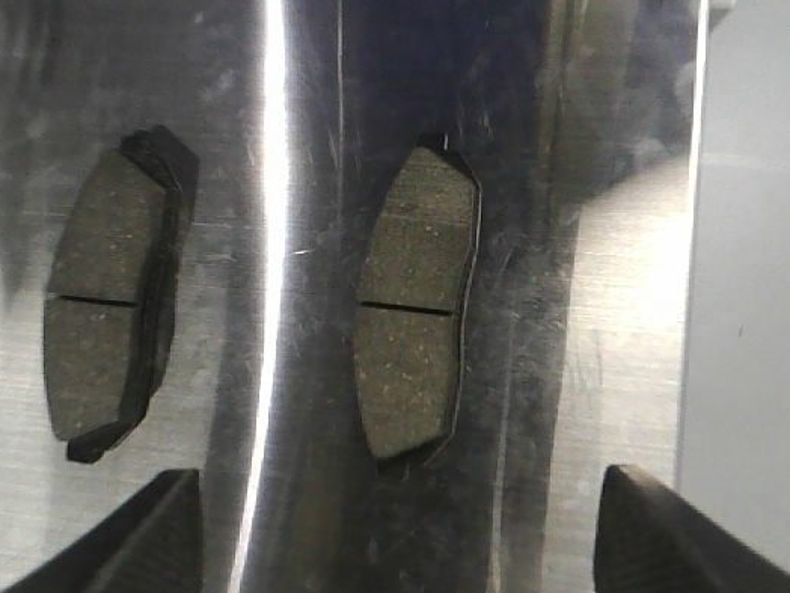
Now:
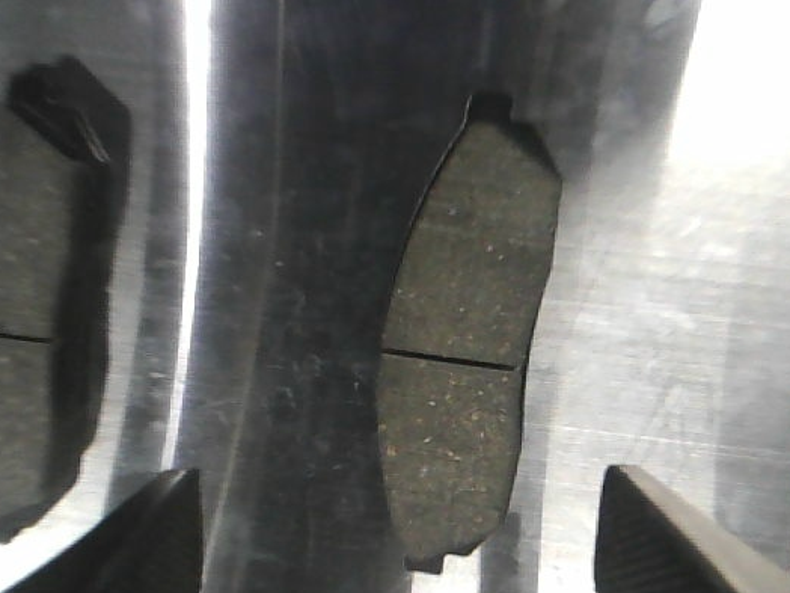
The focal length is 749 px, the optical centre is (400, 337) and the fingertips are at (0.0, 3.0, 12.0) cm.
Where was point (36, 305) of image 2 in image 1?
[127, 279]
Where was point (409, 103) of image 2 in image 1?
[379, 144]
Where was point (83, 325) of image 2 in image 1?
[158, 294]
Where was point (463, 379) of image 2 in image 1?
[413, 320]
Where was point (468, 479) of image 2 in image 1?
[417, 394]
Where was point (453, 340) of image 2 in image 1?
[405, 292]
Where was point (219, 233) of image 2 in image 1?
[252, 235]
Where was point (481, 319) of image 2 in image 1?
[424, 277]
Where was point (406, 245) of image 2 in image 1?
[373, 230]
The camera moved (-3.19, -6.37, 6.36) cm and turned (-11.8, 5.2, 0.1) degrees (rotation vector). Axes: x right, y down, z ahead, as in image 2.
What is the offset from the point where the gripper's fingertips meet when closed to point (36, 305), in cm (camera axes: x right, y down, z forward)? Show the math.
Same point in image 1: (127, 279)
Lens distortion: small
With the camera's turn undone = (127, 279) rotated by (11.8, -5.2, -0.1) degrees = (34, 114)
Disparity in y = 114 - 305 = -191 px
Pixels from centre = 114 - 337 = -223 px
Depth = (focal length · move down - pixels from centre · move ahead) / disparity = (749 · (-6.37) - (-223) · 6.36) / (-191) = (-4771.13 - (-1418.28)) / (-191) = -3352.85 / (-191) = 17.6 cm
Right of the camera = (x - centre x) · depth / focal length = (36 - 400) · 17.6 / 749 = -8.6 cm
Down from the camera = (y - centre y) · depth / focal length = (305 - 337) · 17.6 / 749 = -0.8 cm
Offset = (right, down, depth) - fingertips = (-8.6, -0.8, 17.6) - (0.0, 3.0, 12.0) = (-8.6, -3.8, 5.6) cm
Would closing now pinch that exact spot? no
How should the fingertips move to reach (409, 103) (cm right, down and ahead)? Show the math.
Same point in image 1: (379, 144)
Lens distortion: small
With the camera's turn undone = (379, 144) rotated by (11.8, -5.2, -0.1) degrees = (305, -34)
Disparity in y = -34 - 103 = -137 px
Pixels from centre = -34 - 337 = -371 px
Depth = (focal length · move down - pixels from centre · move ahead) / disparity = (749 · (-6.37) - (-371) · 6.36) / (-137) = (-4771.13 - (-2359.56)) / (-137) = -2411.57 / (-137) = 17.6 cm
Right of the camera = (x - centre x) · depth / focal length = (409 - 400) · 17.6 / 749 = 0.2 cm
Down from the camera = (y - centre y) · depth / focal length = (103 - 337) · 17.6 / 749 = -5.5 cm
Offset = (right, down, depth) - fingertips = (0.2, -5.5, 17.6) - (0.0, 3.0, 12.0) = (0.2, -8.5, 5.6) cm
Would closing now pinch that exact spot? no
